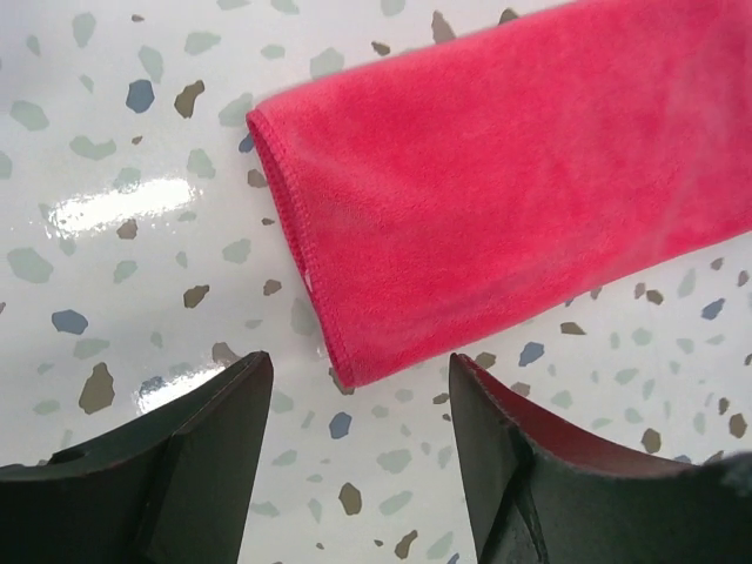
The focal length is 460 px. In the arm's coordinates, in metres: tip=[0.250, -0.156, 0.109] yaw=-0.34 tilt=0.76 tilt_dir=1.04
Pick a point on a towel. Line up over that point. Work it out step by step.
Towel: at (465, 182)
Going straight down, the gripper lands at: (335, 318)
Gap right in the image ~ 0.071 m
Gap up in the image ~ 0.071 m
Image right, in the arm's axes = (cos(yaw), sin(yaw)) = (cos(-0.34), sin(-0.34)) = (0.943, -0.333)
Image up, in the arm's axes = (-sin(yaw), cos(yaw)) = (0.333, 0.943)
Move = gap right * image right + gap up * image up = 0.071 * (0.943, -0.333) + 0.071 * (0.333, 0.943) = (0.091, 0.043) m
Goal = tip + move = (0.250, -0.156) + (0.091, 0.043) = (0.341, -0.113) m
Distance to move = sqrt(0.091**2 + 0.043**2) = 0.101 m
Lined up before the move (within 0.02 m)? 0.101 >= 0.02, so no
